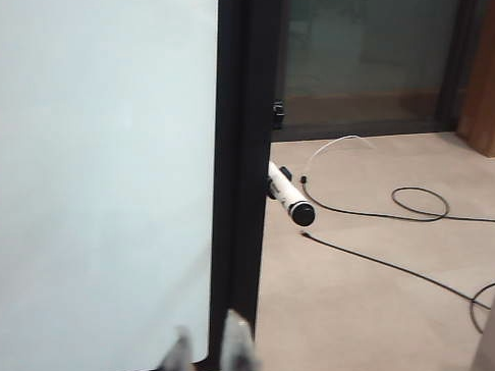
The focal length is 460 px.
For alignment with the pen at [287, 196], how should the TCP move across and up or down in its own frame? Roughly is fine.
The alignment correction needed for the pen at [287, 196] in gripper coordinates is 28 millimetres to the right and 95 millimetres down.
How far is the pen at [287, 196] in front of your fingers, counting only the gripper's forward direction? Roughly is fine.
To be level with the pen at [287, 196], the gripper must still advance 185 millimetres.
